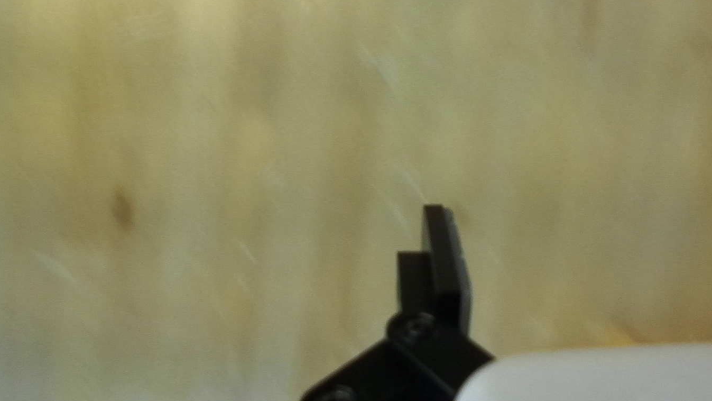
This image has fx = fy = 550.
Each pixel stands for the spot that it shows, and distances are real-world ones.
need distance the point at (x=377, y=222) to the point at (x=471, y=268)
Approx. 6.2 cm.
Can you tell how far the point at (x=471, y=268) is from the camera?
Approx. 32.4 cm.
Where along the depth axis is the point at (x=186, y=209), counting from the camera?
Approx. 32.0 cm.
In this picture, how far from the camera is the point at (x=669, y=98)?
Approx. 31.6 cm.
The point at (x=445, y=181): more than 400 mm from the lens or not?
No.
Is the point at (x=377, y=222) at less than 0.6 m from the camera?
Yes.
